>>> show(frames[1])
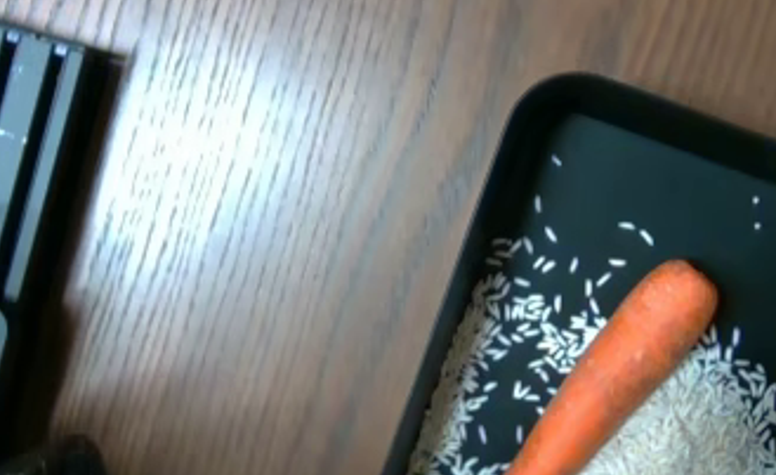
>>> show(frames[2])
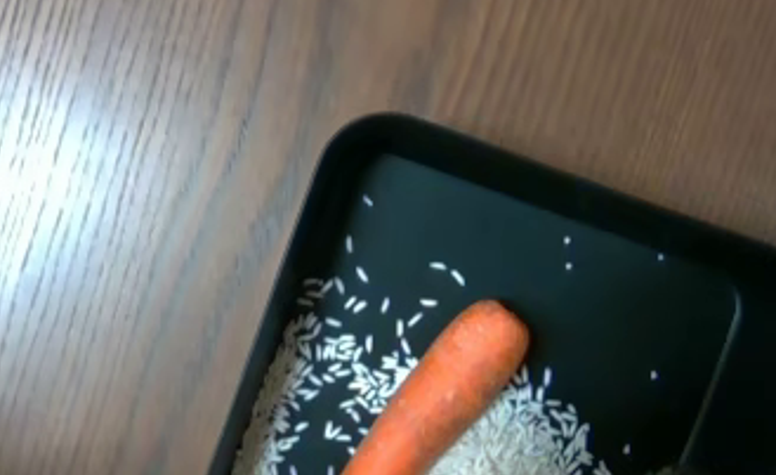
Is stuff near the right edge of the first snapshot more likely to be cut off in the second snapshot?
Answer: No.
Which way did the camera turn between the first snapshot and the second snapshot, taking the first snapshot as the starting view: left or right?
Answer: Right.
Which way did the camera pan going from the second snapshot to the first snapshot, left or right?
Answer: Left.
